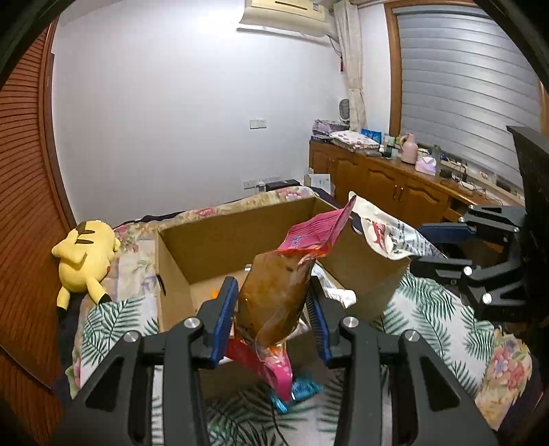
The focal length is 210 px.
In the actual world, the spot at pixel [246, 347] is how far from the spot at pixel [350, 308]? Reply in plain English. A straight line from the spot at pixel [246, 347] to the spot at pixel [350, 308] would be 0.129 m long.
Work out how far the spot at pixel [315, 206] is from the spot at pixel [423, 92]. Reply in plain English. The Euclidean distance from the spot at pixel [315, 206] to the spot at pixel [423, 92] measures 1.811 m.
What's the camera's distance to the spot at pixel [303, 372]? Reply in plain English. The spot at pixel [303, 372] lies at roughly 0.232 m from the camera.
